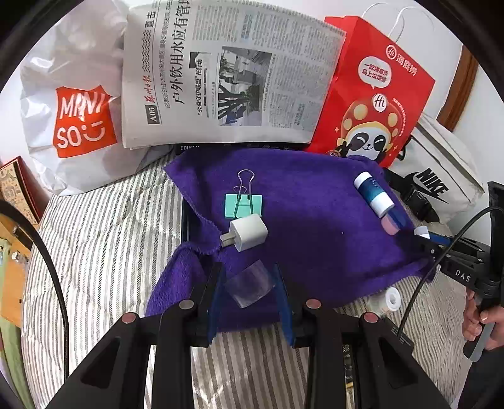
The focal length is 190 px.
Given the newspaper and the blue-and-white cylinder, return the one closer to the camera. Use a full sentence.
In this photo, of the newspaper and the blue-and-white cylinder, the one closer to the camera is the newspaper.
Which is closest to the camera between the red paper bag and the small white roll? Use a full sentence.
Looking at the red paper bag and the small white roll, what sits nearer the lens is the small white roll.
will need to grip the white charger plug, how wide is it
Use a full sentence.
Measured across, the white charger plug comes to 44 mm.
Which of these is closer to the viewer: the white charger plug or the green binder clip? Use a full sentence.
When the white charger plug and the green binder clip are compared by distance to the camera, the closer is the white charger plug.
